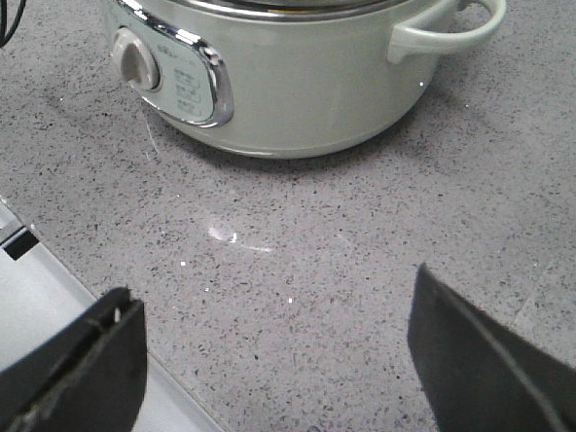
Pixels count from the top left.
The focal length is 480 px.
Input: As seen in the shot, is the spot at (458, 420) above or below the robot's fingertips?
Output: Below.
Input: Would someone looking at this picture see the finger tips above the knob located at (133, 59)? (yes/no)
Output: No.
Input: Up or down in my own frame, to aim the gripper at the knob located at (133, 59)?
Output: Up.
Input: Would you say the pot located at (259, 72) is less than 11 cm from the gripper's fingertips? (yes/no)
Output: No.
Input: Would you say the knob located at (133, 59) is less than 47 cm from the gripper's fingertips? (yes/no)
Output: Yes.
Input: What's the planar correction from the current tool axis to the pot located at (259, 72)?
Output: 0.8 cm to the left and 3.7 cm up.
